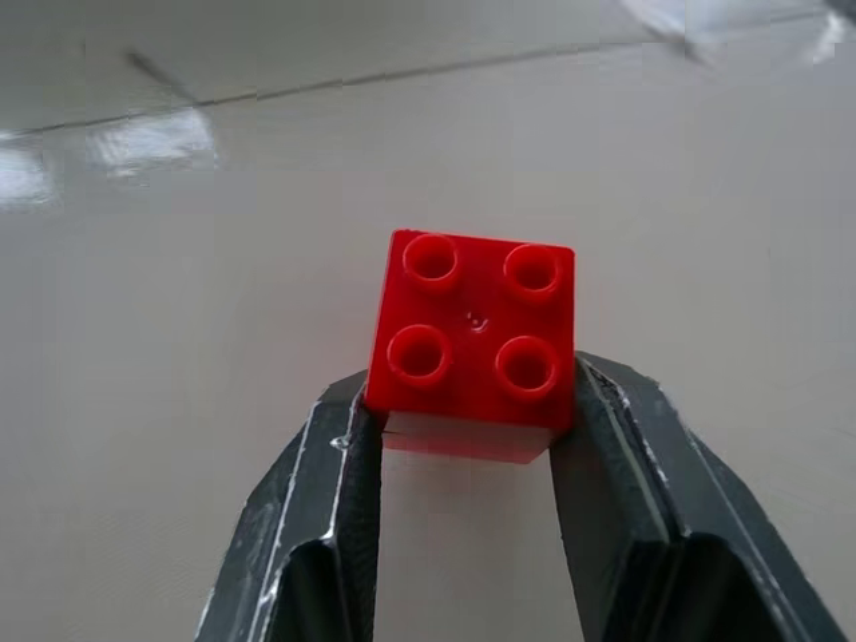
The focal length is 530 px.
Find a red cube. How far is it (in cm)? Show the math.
Position in the image: (475, 341)
Opposite edges: (378, 318), (573, 339)
Size in the image = √((573 - 378)² + (339 - 318)²) = 196 px
Physical size ≈ 3.0 cm
Depth = focal length × physical size / size in the image = 530 × 3.0 / 196 = 8.1 cm
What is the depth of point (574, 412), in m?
0.078
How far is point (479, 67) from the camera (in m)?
0.169
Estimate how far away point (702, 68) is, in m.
0.181
